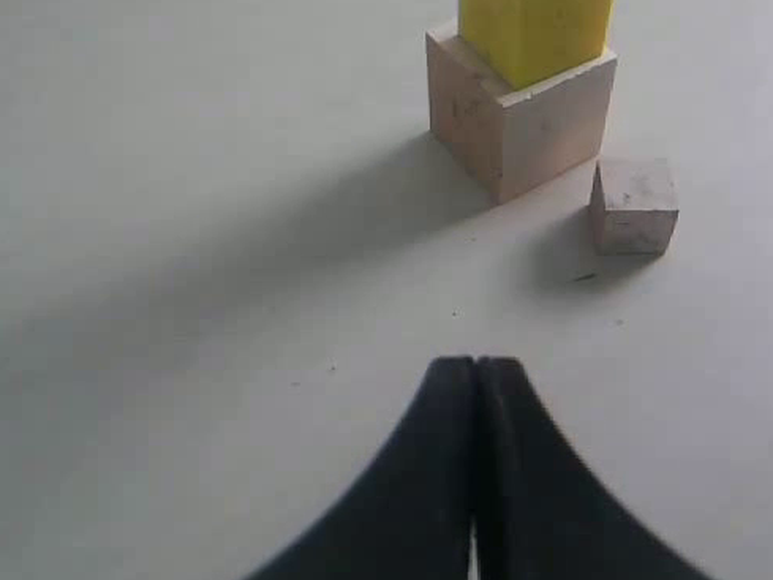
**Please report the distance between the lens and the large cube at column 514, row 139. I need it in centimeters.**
43.3 centimeters

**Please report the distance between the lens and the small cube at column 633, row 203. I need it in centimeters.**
42.1 centimeters

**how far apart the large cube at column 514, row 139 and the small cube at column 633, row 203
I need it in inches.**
2.9 inches

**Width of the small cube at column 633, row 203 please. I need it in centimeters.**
4.9 centimeters

